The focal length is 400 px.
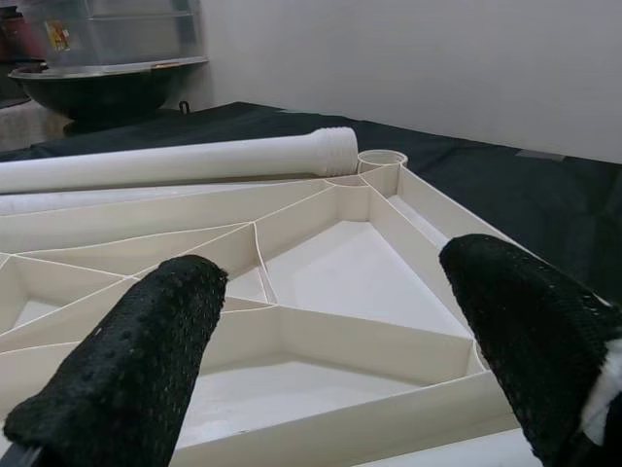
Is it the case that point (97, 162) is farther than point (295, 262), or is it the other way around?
point (97, 162)

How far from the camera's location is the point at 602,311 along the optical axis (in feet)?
0.202

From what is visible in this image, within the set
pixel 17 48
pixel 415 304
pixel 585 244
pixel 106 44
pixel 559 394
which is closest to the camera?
pixel 559 394

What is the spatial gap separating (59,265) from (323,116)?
2.004ft

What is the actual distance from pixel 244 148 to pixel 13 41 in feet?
3.160

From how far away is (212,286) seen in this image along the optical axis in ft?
0.307

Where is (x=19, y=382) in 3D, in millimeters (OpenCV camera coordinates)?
(-135, 68, 179)

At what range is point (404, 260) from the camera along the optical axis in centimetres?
28.7

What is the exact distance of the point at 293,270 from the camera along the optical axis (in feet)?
0.900

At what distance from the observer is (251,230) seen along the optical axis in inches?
11.35

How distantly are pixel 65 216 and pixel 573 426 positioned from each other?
349mm

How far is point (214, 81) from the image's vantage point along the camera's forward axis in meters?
0.925

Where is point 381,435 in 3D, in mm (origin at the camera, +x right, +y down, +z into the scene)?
(27, 77, 149)

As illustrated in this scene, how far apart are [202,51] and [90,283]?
0.806m

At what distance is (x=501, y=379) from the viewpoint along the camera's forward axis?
0.080 meters

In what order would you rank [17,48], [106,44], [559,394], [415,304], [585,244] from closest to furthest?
1. [559,394]
2. [415,304]
3. [585,244]
4. [106,44]
5. [17,48]

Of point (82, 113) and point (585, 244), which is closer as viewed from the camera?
point (585, 244)

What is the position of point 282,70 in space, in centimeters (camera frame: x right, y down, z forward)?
(-6.3, -34.3, 80.7)

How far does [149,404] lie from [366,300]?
0.632 ft

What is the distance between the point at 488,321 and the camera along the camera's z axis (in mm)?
83

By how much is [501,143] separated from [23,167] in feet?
1.984

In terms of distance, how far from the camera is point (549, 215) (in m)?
0.374

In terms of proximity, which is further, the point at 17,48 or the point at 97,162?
the point at 17,48
